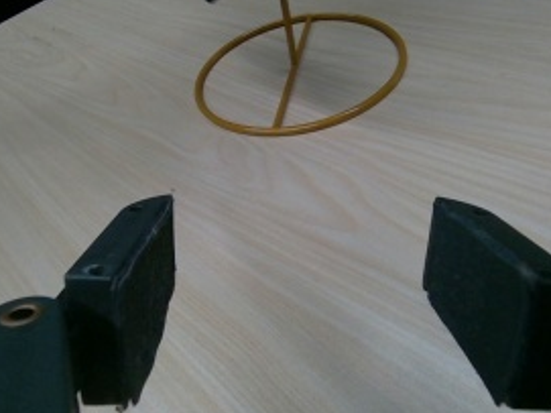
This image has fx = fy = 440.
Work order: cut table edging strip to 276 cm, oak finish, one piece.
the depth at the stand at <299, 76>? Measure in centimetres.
approximately 33cm
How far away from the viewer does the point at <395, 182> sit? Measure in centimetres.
approximately 24cm
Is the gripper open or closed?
The gripper is open, with its two fingers spread apart.
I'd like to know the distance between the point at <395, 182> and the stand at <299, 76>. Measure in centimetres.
approximately 13cm
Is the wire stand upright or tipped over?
Upright on its base
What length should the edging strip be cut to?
The edging strip should be cut to 276 cm.
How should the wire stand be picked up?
Grip its upright rod and lift it straight up, keeping it steady so it doesn't tip.
